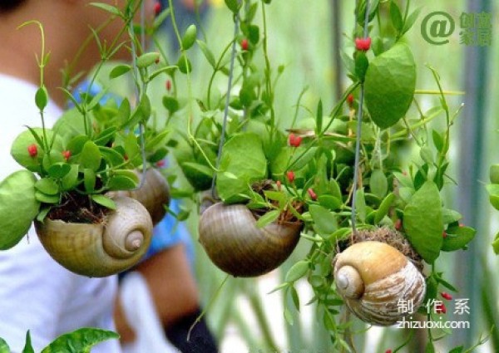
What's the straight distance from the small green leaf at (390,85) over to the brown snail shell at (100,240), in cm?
17.5cm or so.
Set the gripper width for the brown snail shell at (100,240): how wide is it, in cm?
Best guess: 5.6cm.
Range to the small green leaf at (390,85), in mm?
That's 719mm.
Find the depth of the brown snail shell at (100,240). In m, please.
That's 0.773m.
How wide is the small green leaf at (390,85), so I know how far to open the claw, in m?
I'd say 0.024m.
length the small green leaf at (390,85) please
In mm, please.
Around 42mm, longest side.
